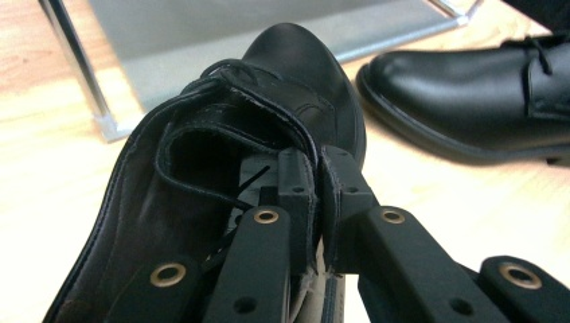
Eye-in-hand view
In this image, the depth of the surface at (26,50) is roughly 26 cm.
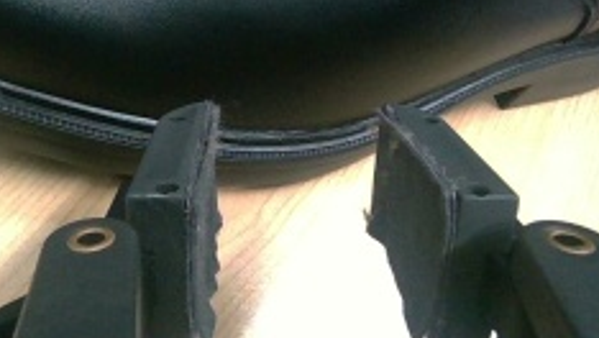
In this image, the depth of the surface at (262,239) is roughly 14 cm.
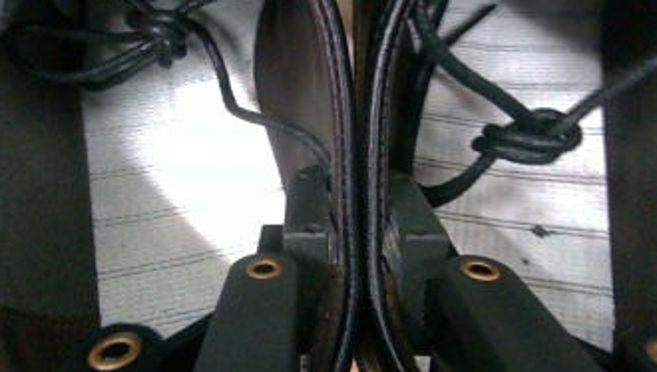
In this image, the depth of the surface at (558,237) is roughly 18 cm.
